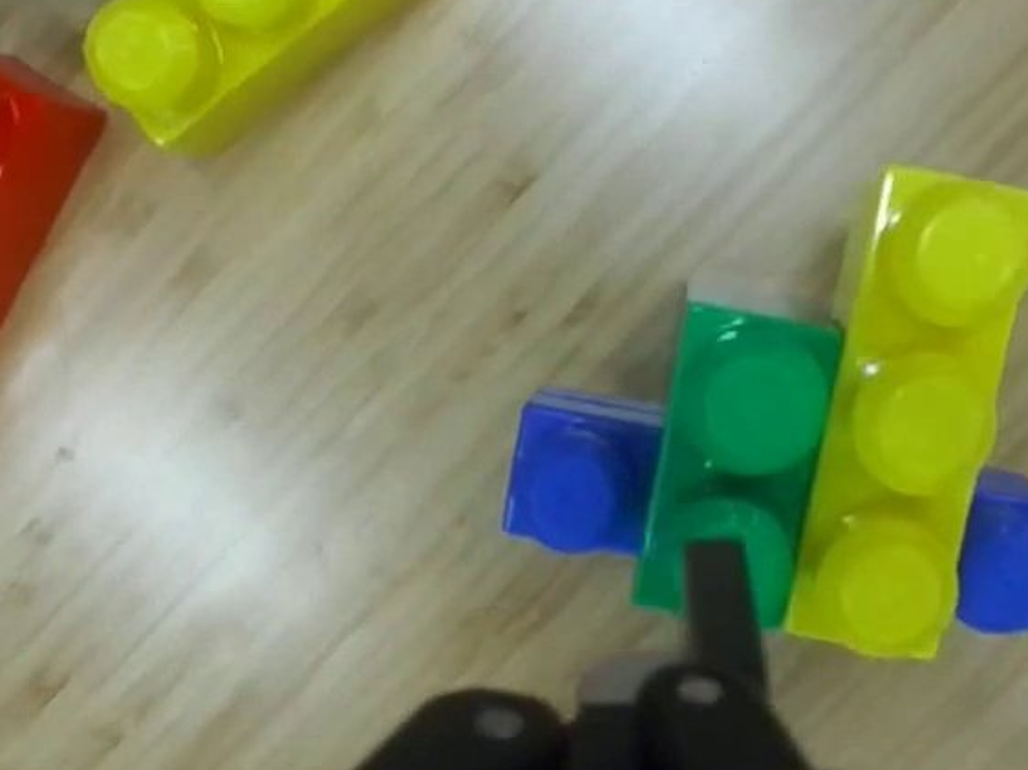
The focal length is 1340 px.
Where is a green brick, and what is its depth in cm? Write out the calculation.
Location: (750, 361)
Endpoints: (663, 452), (812, 480)
Size in pixels = √((812 - 663)² + (480 - 452)²) = 152 px
True size ≈ 2.9 cm
Depth = focal length · true size / size in pixels = 1340 · 2.9 / 152 = 25.6 cm
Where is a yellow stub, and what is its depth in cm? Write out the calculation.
Location: (944, 236)
Endpoints: (850, 647), (959, 178)
Size in pixels = √((959 - 850)² + (647 - 178)²) = 481 px
True size ≈ 8.9 cm
Depth = focal length · true size / size in pixels = 1340 · 8.9 / 481 = 24.8 cm
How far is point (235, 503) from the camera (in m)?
0.39
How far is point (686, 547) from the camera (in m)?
0.16
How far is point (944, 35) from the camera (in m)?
0.36
